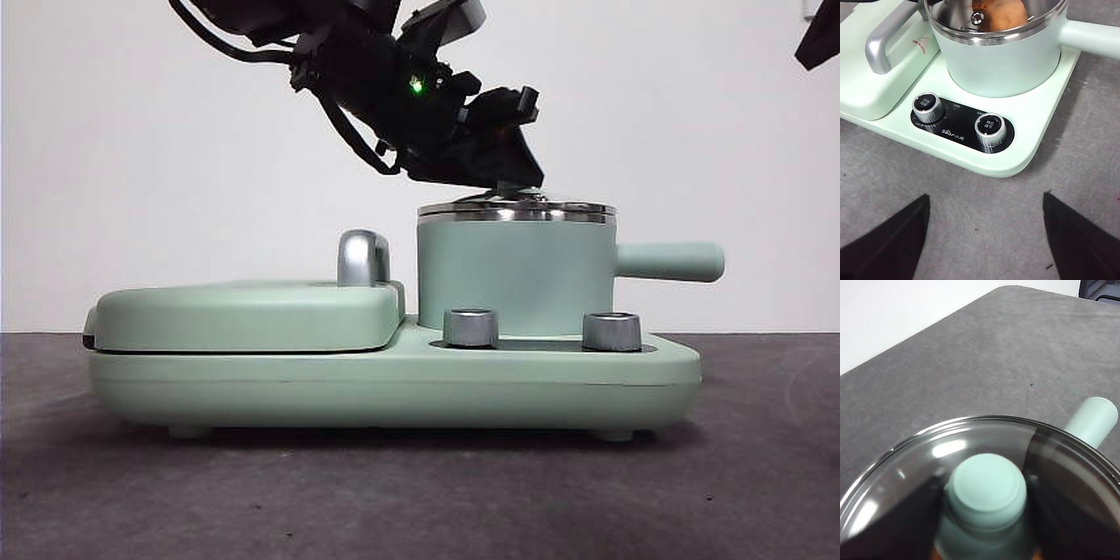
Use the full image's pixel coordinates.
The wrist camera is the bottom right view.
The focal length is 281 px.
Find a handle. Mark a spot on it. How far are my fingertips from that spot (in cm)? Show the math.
Where the fingertips would meet: at (987, 479), depth ≈ 12.3 cm
Handle: at (1092, 420), depth ≈ 22.2 cm
Ahead = object depth − fingertip depth = 22.2 − 12.3 = 9.9 cm
Right of the fingertips ≈ 8.3 cm
Down from the fingertips ≈ -2.2 cm
Total distance = √(ahead² + right² + down²) = √(9.9² + 8.3² + (-2.2)²) = 13.1 cm
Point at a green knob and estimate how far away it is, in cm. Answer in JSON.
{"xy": [988, 488], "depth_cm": 10.4}
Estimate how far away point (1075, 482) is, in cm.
17.2
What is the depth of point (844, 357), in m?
0.480
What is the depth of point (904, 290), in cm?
52.5
